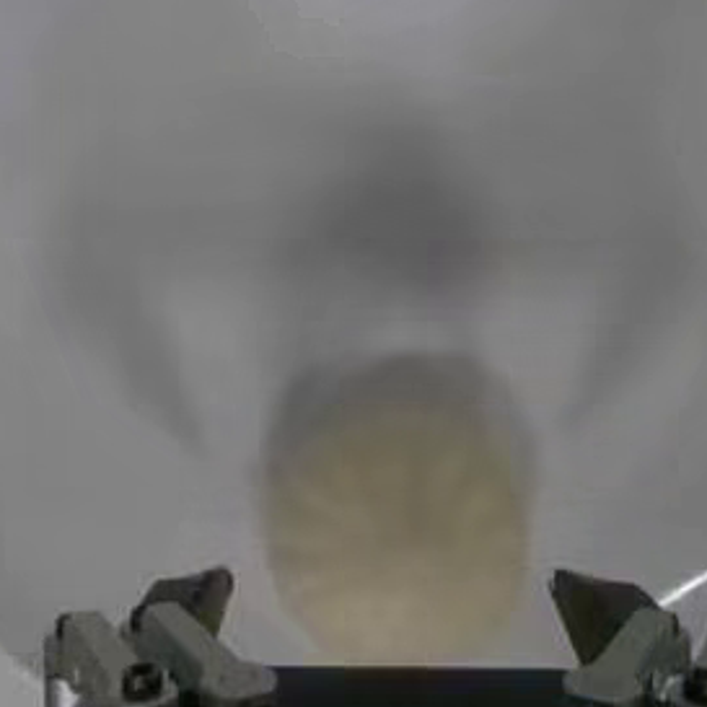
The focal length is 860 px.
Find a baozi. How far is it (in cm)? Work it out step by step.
Position in the image: (397, 524)
Endpoints: (265, 512), (524, 512)
Span in the image = 524 - 265 = 259 px
Physical span ≈ 8.5 cm
Distance from the camera = focal length · physical span / span in the image = 860 · 8.5 / 259 = 28.2 cm
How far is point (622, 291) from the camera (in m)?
0.288
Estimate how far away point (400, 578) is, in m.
0.280
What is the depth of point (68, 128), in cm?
24.8
